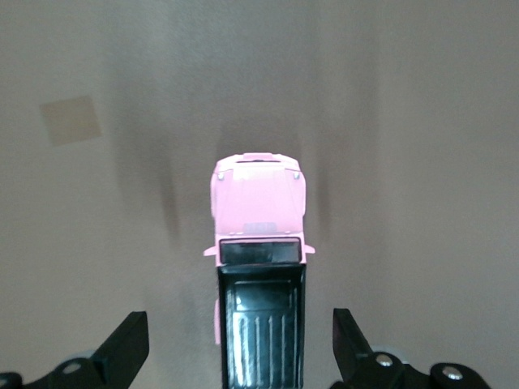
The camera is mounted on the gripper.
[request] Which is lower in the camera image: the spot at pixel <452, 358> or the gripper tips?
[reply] The spot at pixel <452, 358>.
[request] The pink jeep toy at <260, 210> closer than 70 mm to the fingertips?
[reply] Yes.
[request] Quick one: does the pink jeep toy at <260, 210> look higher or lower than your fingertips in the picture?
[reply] Higher.
